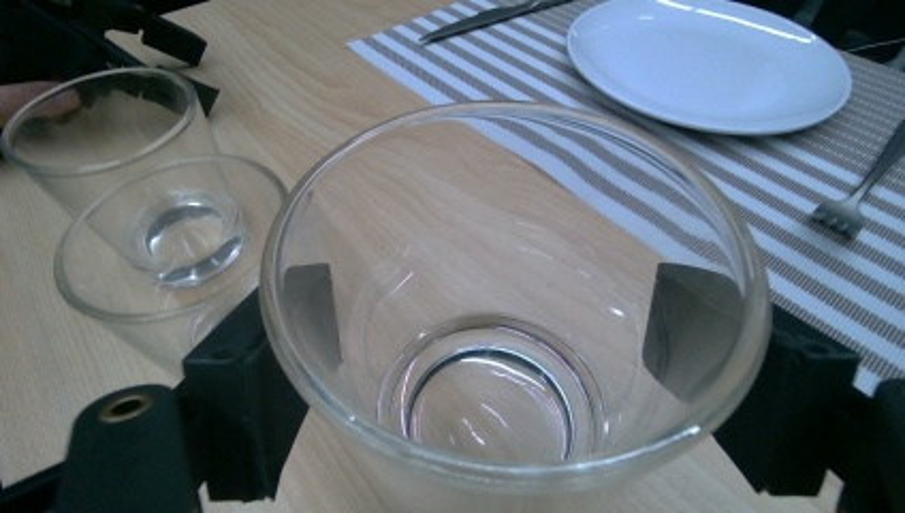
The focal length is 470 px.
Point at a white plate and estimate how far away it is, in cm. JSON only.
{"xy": [711, 65], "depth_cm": 35.9}
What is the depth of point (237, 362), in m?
0.06
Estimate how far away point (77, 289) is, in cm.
14.2
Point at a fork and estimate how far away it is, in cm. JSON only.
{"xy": [848, 208], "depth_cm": 26.3}
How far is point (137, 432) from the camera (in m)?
0.06
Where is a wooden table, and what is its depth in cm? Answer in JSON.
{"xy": [310, 88], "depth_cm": 35.6}
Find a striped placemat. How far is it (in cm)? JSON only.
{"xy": [810, 270], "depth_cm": 24.4}
